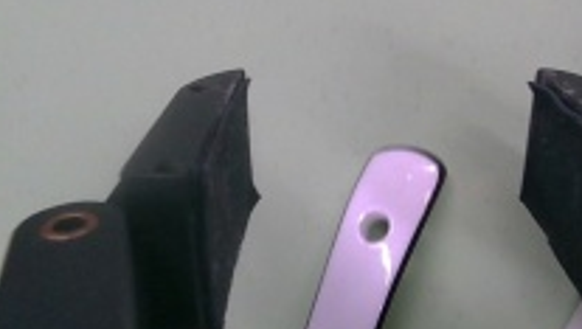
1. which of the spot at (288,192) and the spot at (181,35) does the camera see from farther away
spot at (181,35)
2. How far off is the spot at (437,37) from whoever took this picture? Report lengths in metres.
0.135
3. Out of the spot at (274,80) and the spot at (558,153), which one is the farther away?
spot at (274,80)
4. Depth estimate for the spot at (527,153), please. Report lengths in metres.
0.100
